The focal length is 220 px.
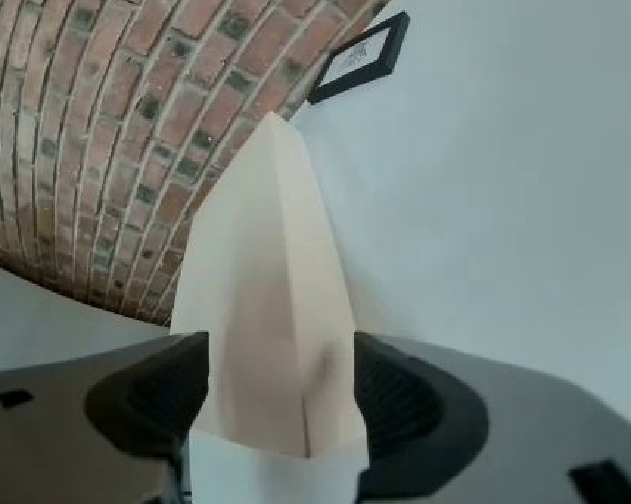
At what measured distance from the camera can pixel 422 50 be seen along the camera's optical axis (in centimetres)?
17.5

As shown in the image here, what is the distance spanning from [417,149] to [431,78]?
0.080m

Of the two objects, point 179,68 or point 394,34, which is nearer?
point 394,34

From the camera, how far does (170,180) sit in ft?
1.225

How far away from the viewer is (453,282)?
123 millimetres

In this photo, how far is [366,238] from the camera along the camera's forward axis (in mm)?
177

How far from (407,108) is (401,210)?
0.334ft

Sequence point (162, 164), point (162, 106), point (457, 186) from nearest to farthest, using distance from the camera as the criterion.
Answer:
point (457, 186)
point (162, 106)
point (162, 164)

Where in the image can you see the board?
[267,283]

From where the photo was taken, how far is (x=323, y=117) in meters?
0.278

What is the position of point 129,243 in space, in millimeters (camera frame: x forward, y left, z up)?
(442, 463, 11)

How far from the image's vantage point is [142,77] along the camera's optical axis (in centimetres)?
22.6

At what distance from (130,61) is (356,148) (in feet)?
1.245

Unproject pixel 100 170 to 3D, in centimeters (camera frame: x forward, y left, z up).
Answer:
(30.0, 42.1, 15.6)

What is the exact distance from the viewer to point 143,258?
1.604 ft

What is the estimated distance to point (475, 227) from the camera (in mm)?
121

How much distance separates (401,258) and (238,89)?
364mm

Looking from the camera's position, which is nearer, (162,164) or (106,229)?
(162,164)
